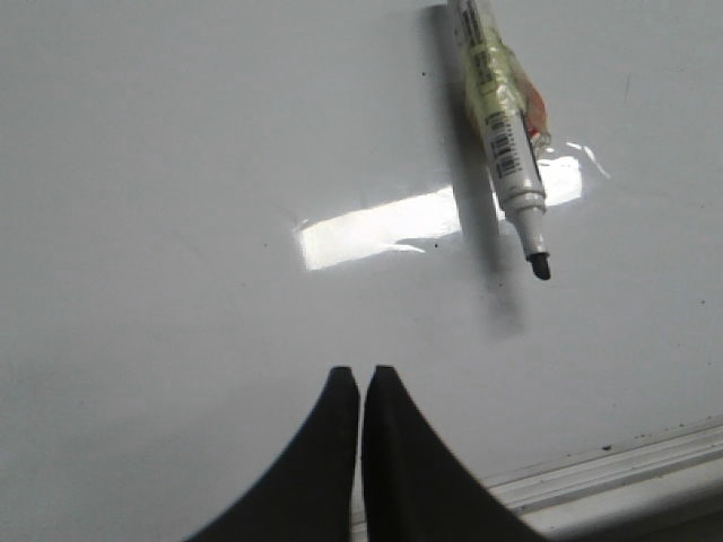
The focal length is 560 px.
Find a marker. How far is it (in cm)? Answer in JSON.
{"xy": [495, 101], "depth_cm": 19.9}
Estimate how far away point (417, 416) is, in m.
0.092
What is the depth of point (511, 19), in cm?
22.8
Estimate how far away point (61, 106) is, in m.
0.192
